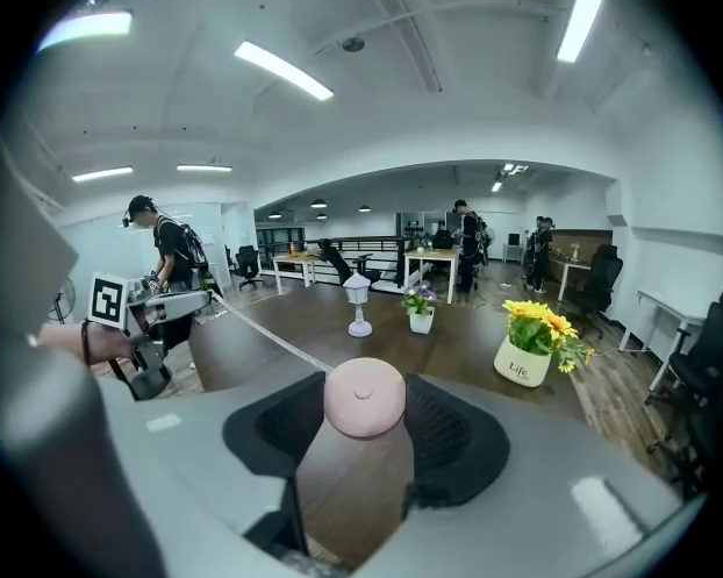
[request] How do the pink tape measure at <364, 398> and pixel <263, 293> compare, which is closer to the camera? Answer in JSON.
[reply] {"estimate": "pink tape measure at <364, 398>"}
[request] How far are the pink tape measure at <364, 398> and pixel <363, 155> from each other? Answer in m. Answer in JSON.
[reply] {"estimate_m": 3.47}
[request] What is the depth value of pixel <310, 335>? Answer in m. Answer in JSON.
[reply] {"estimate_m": 0.55}
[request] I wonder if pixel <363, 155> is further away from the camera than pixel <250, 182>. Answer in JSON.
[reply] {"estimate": false}
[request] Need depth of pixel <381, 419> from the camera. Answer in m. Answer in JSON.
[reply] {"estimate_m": 0.08}
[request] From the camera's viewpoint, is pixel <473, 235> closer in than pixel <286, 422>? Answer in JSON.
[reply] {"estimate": false}
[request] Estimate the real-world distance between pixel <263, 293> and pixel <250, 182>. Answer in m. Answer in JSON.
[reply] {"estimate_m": 3.61}
